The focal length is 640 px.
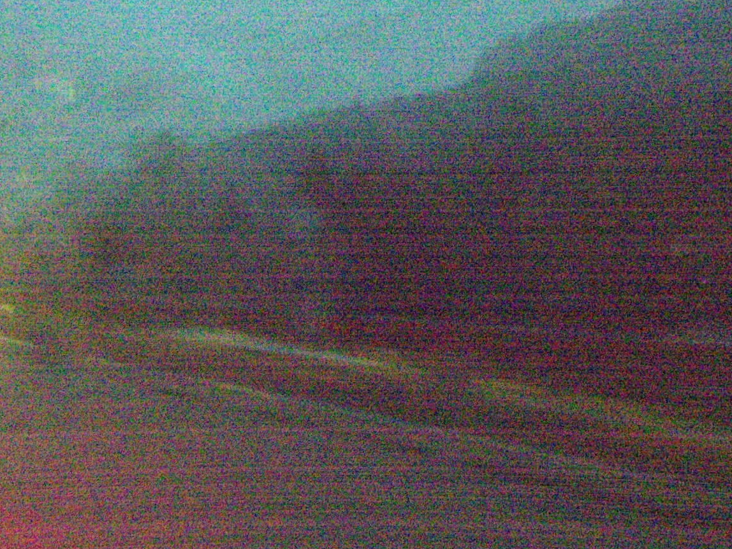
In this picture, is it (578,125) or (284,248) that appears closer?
(578,125)

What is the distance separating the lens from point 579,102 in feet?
60.9

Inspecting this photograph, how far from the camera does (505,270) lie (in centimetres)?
2069

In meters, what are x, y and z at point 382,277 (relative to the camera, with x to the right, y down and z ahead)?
(0.59, 0.10, 22.86)

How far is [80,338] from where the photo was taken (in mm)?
12216

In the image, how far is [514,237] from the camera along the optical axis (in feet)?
71.8

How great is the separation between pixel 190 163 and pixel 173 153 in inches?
138

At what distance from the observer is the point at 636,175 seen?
17403 millimetres

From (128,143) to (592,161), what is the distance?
60.2 meters

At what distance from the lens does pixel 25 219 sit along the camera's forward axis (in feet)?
149

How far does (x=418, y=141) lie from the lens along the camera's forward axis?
2472cm

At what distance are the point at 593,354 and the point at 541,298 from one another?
199 cm

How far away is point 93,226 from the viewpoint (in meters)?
41.1

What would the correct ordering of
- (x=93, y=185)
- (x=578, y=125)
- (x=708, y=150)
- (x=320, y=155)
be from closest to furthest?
(x=708, y=150), (x=578, y=125), (x=93, y=185), (x=320, y=155)

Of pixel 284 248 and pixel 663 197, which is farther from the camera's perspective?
pixel 284 248

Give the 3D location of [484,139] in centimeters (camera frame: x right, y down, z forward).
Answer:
(452, -498, 2421)

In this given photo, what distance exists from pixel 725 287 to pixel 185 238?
76.7ft

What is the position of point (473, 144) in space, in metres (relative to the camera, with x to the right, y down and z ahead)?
(3.94, -4.64, 23.29)

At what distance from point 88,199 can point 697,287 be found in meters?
35.9

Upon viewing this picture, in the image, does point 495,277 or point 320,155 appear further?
point 320,155

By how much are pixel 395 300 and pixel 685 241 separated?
9.04 metres

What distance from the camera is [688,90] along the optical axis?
18566 millimetres

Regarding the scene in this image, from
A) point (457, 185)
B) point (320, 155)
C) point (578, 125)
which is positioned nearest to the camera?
point (578, 125)
